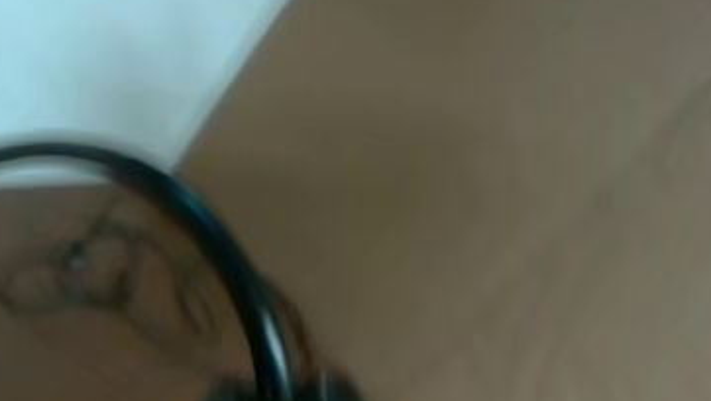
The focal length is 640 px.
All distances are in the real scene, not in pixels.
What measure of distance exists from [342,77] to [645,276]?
1.264 ft

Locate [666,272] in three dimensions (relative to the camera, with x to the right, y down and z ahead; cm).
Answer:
(29.9, 6.9, 65.2)

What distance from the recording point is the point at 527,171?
692mm

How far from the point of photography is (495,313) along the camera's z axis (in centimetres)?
71.5

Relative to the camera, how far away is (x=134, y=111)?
703 mm

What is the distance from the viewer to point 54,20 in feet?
1.711

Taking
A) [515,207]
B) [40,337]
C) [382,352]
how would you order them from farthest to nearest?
[382,352]
[515,207]
[40,337]

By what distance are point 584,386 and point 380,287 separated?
23.7cm

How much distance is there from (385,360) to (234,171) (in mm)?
303

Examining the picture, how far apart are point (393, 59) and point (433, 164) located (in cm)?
12.8

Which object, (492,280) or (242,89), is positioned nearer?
(492,280)

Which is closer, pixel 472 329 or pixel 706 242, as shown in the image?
pixel 706 242

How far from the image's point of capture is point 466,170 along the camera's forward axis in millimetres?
715

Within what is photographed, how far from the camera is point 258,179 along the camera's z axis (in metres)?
0.812

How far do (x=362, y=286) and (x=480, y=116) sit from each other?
0.784 feet

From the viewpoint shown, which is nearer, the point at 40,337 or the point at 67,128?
the point at 40,337

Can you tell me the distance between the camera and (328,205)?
0.780m

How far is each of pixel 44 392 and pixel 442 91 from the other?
49.5 cm

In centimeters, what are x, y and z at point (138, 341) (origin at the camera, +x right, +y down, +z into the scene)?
(-20.2, 13.1, 57.8)

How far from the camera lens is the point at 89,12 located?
549 millimetres

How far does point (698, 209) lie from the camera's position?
25.13 inches

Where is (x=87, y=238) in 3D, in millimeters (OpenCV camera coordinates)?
(-281, 40, 643)

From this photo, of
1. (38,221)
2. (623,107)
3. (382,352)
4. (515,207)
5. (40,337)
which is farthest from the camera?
(382,352)
